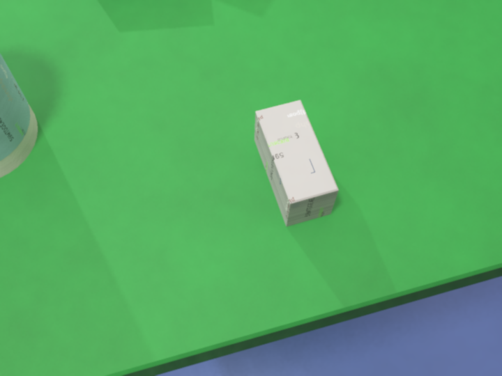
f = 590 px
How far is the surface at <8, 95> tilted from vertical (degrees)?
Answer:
0 deg
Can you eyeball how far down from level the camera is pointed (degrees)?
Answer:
63 deg
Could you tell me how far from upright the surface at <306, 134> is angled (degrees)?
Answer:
90 deg
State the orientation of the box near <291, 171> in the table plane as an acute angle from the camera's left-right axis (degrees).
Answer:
73 deg
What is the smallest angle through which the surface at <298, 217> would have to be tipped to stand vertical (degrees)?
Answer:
0 deg
